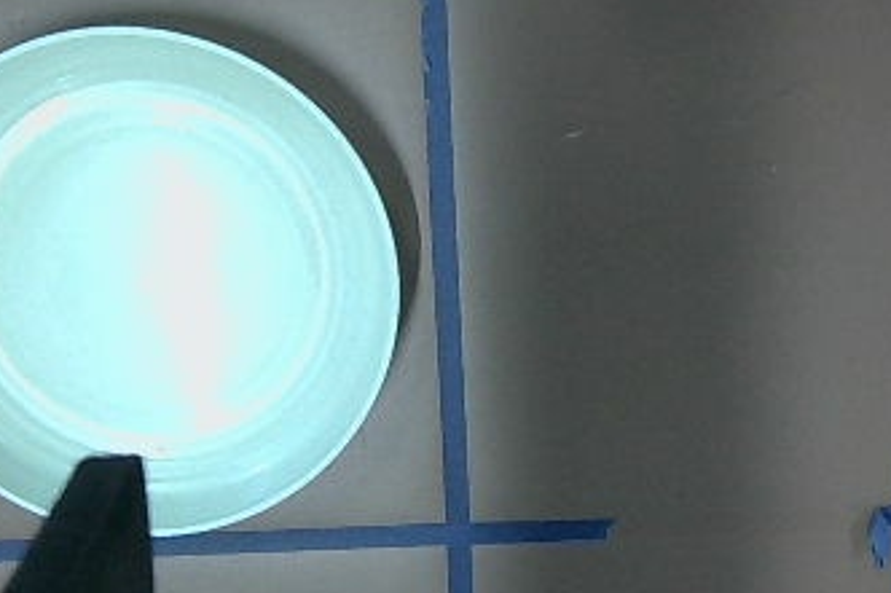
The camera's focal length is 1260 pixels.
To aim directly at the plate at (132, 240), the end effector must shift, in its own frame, down.
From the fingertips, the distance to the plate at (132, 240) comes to 34 centimeters.
